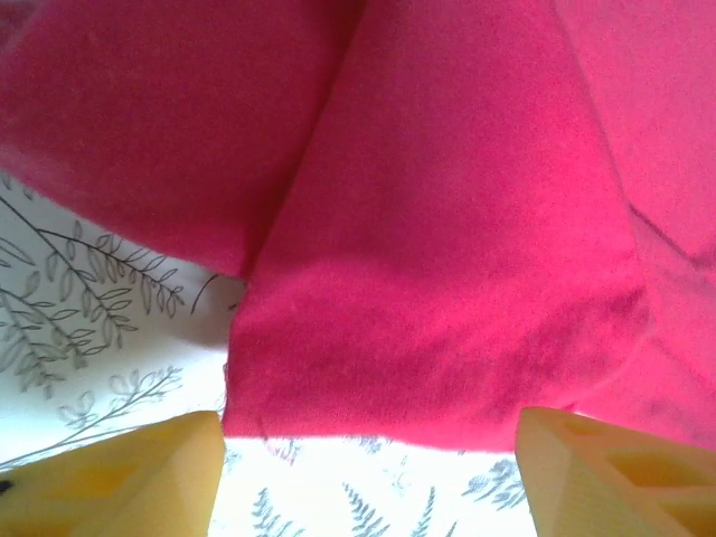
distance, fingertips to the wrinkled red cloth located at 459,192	7.0 centimeters
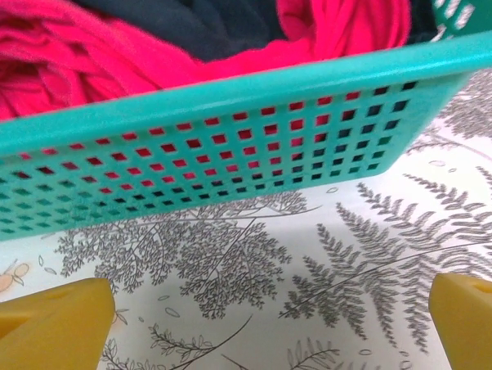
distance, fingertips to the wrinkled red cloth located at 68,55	14.3 centimeters
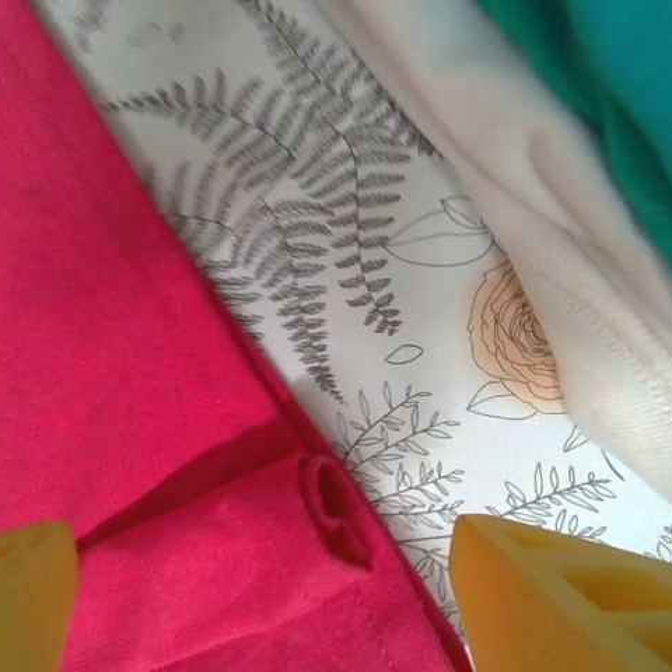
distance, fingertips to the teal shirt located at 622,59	8.9 centimeters
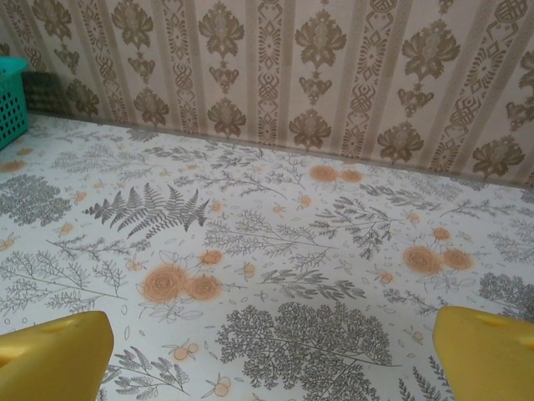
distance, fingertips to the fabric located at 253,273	25.8 centimeters
